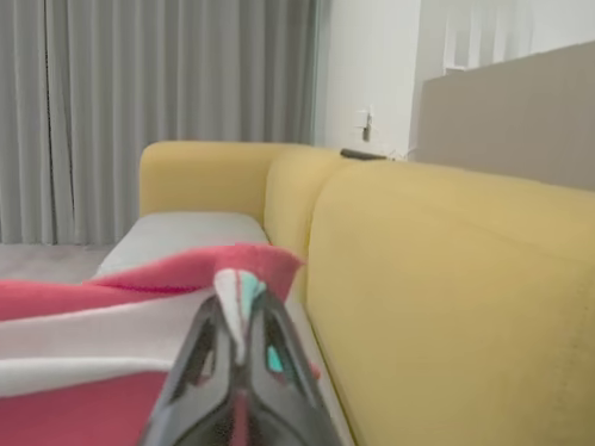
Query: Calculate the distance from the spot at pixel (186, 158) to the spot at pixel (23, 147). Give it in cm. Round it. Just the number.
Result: 127
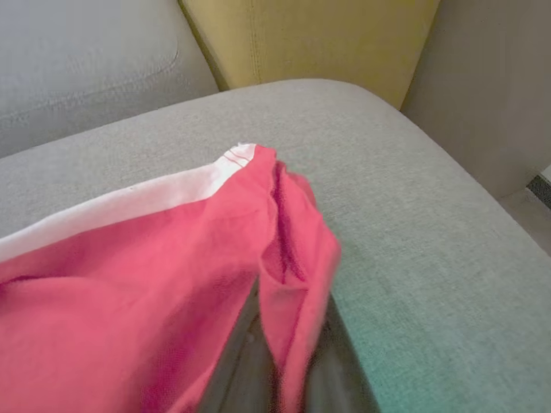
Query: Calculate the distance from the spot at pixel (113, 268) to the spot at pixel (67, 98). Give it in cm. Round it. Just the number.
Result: 29
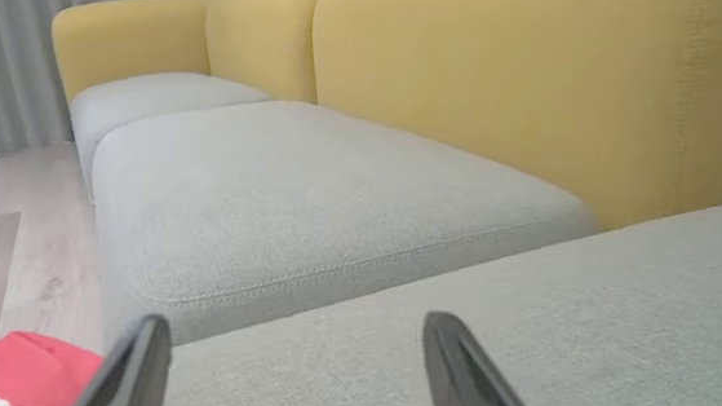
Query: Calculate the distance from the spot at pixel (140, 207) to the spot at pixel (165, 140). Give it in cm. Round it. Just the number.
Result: 39
